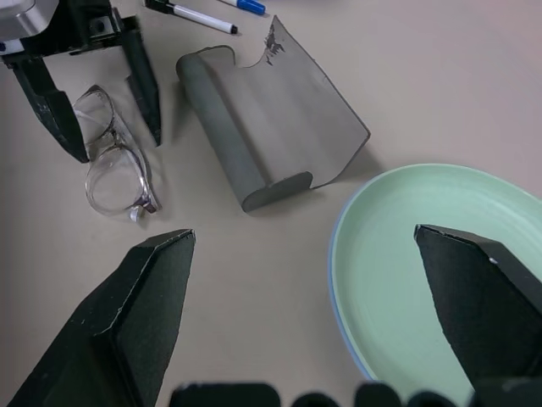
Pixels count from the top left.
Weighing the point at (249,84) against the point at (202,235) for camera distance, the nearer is the point at (202,235).
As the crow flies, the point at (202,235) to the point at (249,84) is 14.0 cm.
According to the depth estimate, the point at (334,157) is 24.9 cm from the camera.
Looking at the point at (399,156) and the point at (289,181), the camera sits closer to the point at (289,181).
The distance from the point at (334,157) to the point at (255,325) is 13.2 cm.
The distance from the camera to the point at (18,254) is 19.6 cm.
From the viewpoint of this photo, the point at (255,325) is 19.1 cm away.
